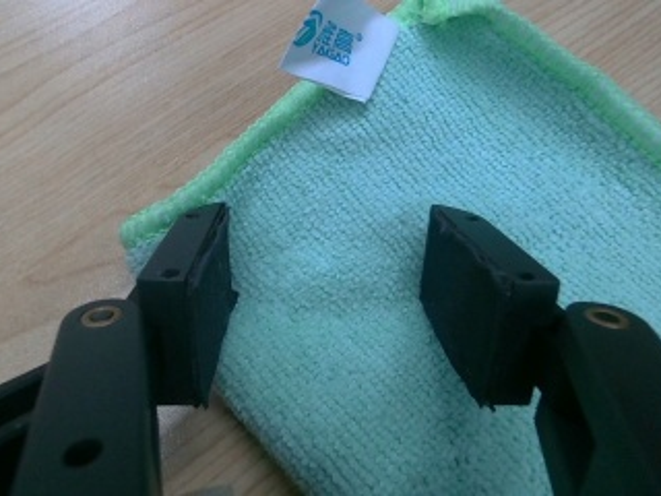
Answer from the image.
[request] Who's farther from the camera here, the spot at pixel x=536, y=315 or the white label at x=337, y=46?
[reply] The white label at x=337, y=46 is deeper.
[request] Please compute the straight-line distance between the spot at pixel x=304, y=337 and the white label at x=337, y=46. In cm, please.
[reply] Approximately 7.5 cm.
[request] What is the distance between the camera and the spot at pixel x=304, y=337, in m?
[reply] The depth is 0.096 m.
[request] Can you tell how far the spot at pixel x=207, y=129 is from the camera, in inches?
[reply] The camera is 4.8 in from the spot at pixel x=207, y=129.
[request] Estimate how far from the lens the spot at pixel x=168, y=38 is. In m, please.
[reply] Roughly 0.131 m.
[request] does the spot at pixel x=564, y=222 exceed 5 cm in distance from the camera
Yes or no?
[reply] Yes
